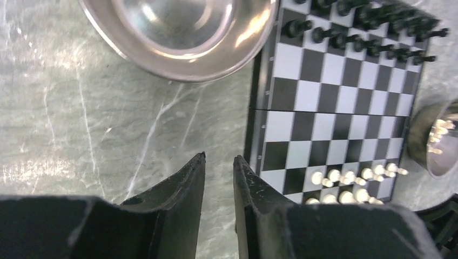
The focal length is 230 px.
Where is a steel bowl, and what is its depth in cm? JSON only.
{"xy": [178, 59], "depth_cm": 19.0}
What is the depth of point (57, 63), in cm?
16.2
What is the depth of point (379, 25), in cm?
26.3
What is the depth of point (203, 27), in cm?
19.8
